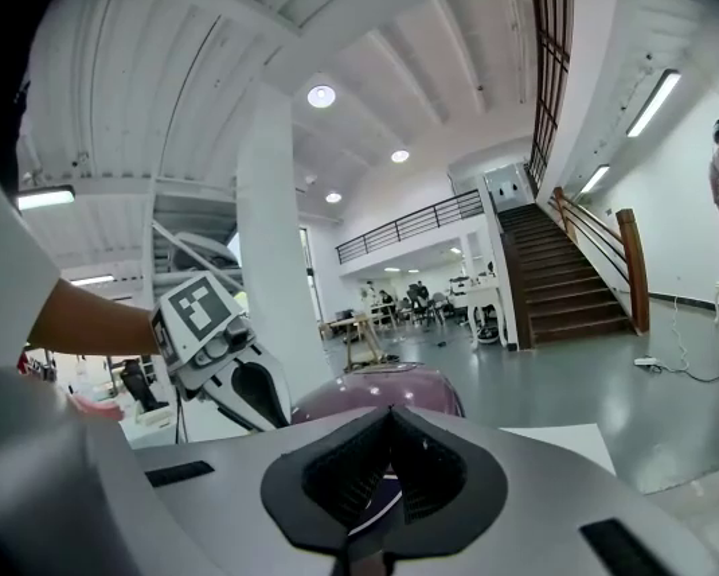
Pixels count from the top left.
Pixel (x=347, y=174) vs pixel (x=507, y=144): how much deeper into the scene is the first? Answer in a sentence. Answer: Compared with pixel (x=507, y=144), pixel (x=347, y=174) is farther from the lens by 277 centimeters.
What is the distance between the camera and pixel (x=468, y=168)? Answer in a sentence. Answer: From the viewpoint of this photo, pixel (x=468, y=168) is 601 centimeters away.
depth of pixel (x=398, y=119)
Answer in a sentence. Answer: The image puts pixel (x=398, y=119) at a depth of 525 centimeters.
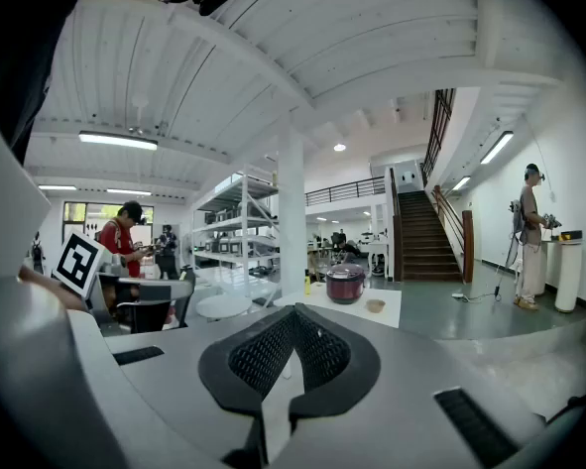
What is the distance between the camera and pixel (x=270, y=112)? Answer in a sentence. Answer: From the viewpoint of this photo, pixel (x=270, y=112) is 167 centimeters away.
depth of pixel (x=258, y=293)
Answer in a sentence. Answer: The image puts pixel (x=258, y=293) at a depth of 160 centimeters.
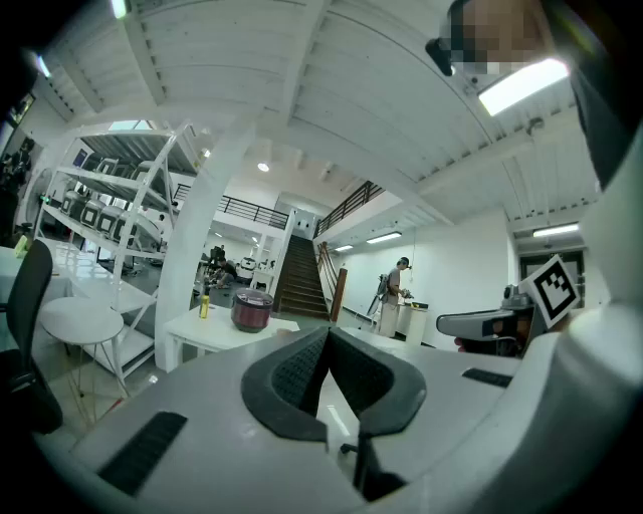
What is the distance between the camera and pixel (x=320, y=141)? Answer in a sentence. Answer: From the viewpoint of this photo, pixel (x=320, y=141) is 154 centimeters away.
depth of pixel (x=285, y=302)
Answer in a sentence. Answer: The image puts pixel (x=285, y=302) at a depth of 343 centimeters.
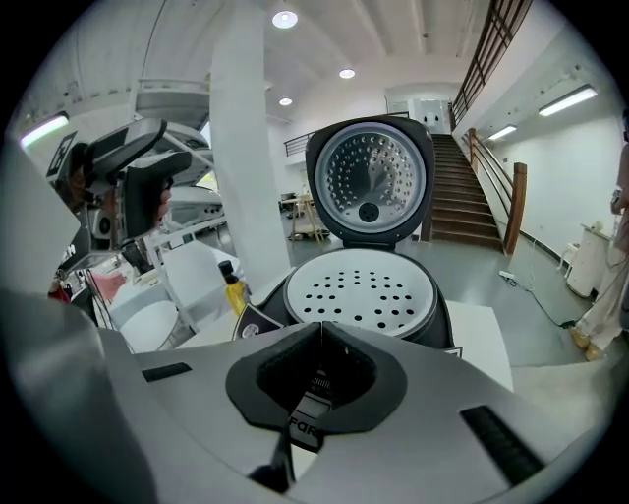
What is the distance between the camera and pixel (x=318, y=157)? Answer in a sentence. Answer: From the viewpoint of this photo, pixel (x=318, y=157) is 29 centimeters away.
depth of pixel (x=269, y=250)
Answer in a sentence. Answer: The image puts pixel (x=269, y=250) at a depth of 87 centimeters.
